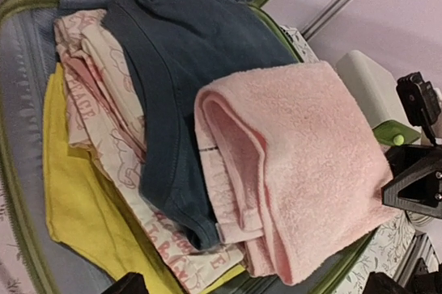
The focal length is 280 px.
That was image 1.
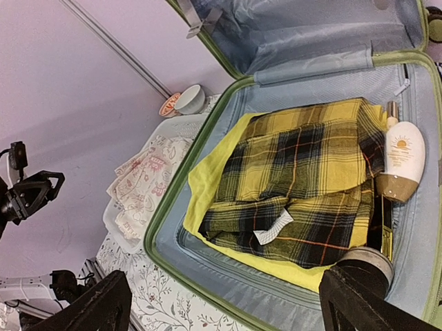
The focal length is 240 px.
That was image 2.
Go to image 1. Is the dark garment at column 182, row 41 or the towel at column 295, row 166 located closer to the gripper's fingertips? The towel
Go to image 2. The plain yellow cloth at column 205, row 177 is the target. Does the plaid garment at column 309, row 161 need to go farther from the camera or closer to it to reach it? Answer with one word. Farther
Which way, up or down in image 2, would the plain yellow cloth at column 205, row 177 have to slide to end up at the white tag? Down
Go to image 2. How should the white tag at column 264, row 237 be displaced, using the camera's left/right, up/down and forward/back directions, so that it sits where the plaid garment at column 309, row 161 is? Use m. Right 0.056 metres, up 0.089 metres and forward 0.011 metres
